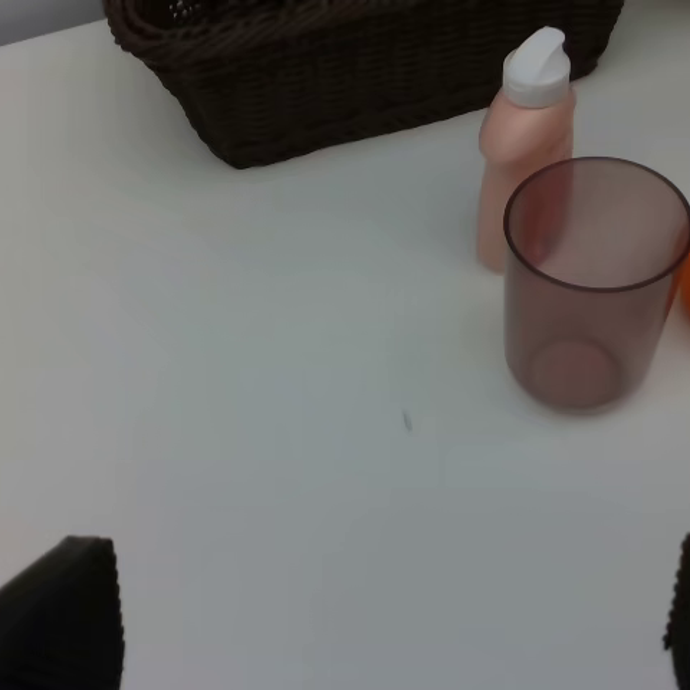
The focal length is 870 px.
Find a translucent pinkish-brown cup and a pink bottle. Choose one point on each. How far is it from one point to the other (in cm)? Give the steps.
Translucent pinkish-brown cup: pixel (598, 229), depth ≈ 37.8 cm
Pink bottle: pixel (528, 128), depth ≈ 38.4 cm
Gap in the image plane ≈ 5.4 cm
Depth gap = 38.4 − 37.8 = 0.6 cm
Total distance = √(gap in the image plane² + depth gap²) = √(5.4² + 0.6²) = 5.4 cm
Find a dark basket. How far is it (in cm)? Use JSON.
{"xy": [278, 79], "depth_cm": 45.8}
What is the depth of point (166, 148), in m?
0.518
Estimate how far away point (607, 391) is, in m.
0.378
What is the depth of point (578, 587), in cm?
35.4
